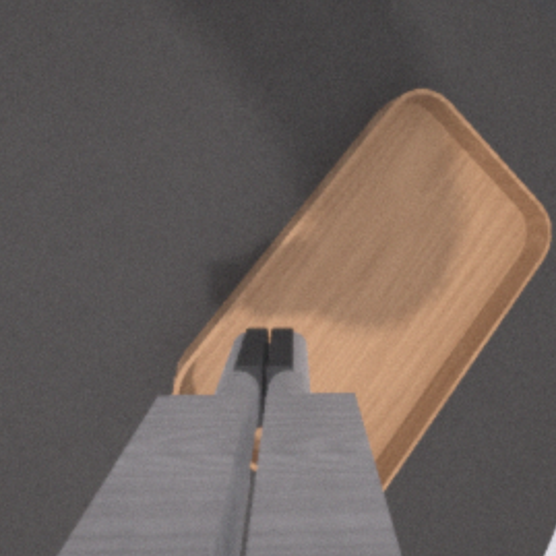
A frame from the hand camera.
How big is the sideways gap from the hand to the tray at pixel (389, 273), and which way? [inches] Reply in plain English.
The side offset from the fingertips to the tray at pixel (389, 273) works out to 2.8in right.

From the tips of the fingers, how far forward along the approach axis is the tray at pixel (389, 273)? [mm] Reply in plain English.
Depth-wise, along the approach, the tray at pixel (389, 273) lies in front of the fingers by 94mm.

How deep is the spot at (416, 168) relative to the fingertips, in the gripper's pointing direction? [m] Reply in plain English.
The fingertips would draw even with the spot at (416, 168) after a forward move of 0.104m.

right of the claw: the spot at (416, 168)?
yes

